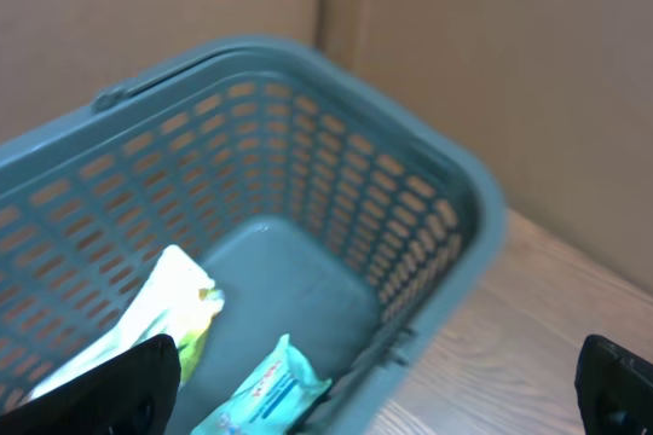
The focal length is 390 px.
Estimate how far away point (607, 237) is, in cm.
62.2
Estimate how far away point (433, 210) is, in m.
0.351
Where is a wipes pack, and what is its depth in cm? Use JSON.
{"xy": [277, 393], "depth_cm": 40.0}
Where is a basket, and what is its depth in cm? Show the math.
Pixel: (240, 157)
Opposite edges: (244, 38), (244, 377)
Size in the image = 377 - 38 = 339 px
Actual size ≈ 35.1 cm
Depth = focal length · actual size / size in the image = 390 · 35.1 / 339 = 40.4 cm
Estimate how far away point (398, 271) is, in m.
0.438
